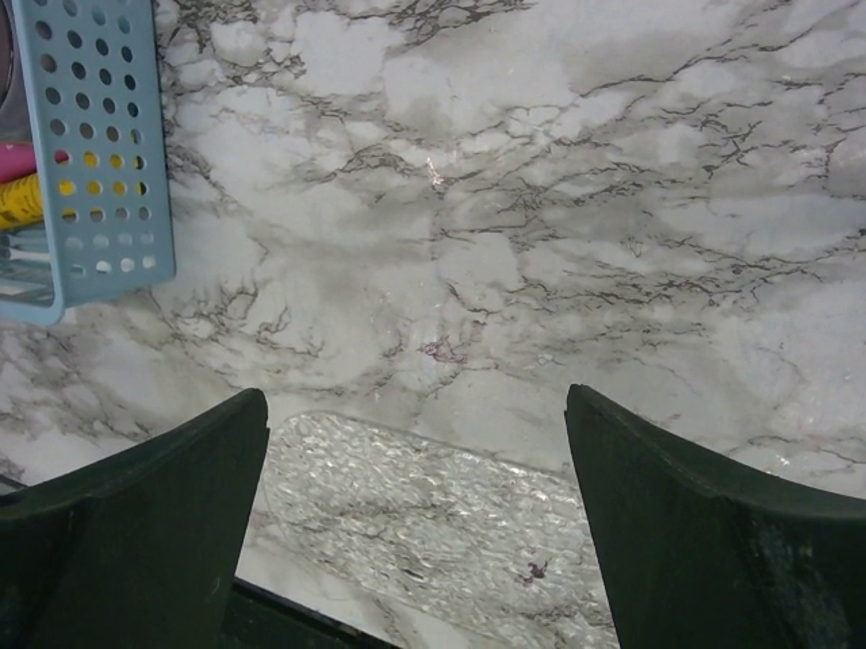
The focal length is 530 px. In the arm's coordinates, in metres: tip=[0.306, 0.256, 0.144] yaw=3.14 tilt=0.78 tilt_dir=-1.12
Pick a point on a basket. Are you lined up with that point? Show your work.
Basket: at (88, 50)
Spot straight below the gripper: (530, 322)
Error right in the image ≈ -0.222 m
Error up in the image ≈ 0.144 m
Image right, in the arm's axes = (cos(yaw), sin(yaw)) = (cos(3.14), sin(3.14)) = (-1.000, 0.002)
Image up, in the arm's axes = (-sin(yaw), cos(yaw)) = (-0.002, -1.000)
Move = error right × image right + error up × image up = -0.222 × (-1.000, 0.002) + 0.144 × (-0.002, -1.000) = (0.222, -0.144) m
New position = tip + move = (0.306, 0.256) + (0.222, -0.144) = (0.528, 0.112) m
Length of the move = √(0.222² + (-0.144)²) = 0.265 m
Lined up (within 0.02 m)? 0.265 ≥ 0.02, so no
